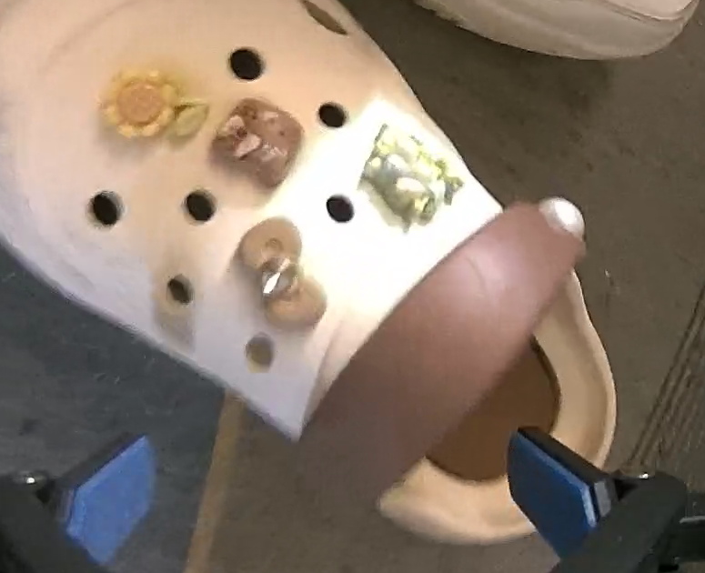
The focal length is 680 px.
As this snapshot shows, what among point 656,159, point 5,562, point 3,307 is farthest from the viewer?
point 656,159

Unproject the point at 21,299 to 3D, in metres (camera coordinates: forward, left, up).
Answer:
(0.209, 0.111, -0.004)

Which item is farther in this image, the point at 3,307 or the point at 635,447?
the point at 635,447

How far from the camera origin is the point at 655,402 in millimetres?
312

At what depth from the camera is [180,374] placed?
0.23m

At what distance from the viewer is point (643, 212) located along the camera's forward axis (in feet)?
0.93

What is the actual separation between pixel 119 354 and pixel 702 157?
0.27m

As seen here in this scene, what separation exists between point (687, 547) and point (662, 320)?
246mm

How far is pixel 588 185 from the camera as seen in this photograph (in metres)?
0.27

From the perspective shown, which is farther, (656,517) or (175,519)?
(175,519)

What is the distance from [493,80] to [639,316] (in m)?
0.13

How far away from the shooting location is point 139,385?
0.23m

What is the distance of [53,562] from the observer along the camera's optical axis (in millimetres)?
69

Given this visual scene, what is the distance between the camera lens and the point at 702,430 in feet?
1.09

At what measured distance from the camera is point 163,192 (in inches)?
5.57

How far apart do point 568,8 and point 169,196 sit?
136 mm

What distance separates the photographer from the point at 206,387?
237 mm

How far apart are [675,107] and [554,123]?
7.1cm

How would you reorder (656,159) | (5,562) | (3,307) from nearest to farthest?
(5,562) → (3,307) → (656,159)

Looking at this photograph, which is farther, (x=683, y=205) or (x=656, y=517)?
(x=683, y=205)

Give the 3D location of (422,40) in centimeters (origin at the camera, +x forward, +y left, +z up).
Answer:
(23.4, -2.6, 8.9)

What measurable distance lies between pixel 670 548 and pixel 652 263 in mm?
237

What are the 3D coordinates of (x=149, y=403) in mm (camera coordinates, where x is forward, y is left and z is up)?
(231, 72, -42)
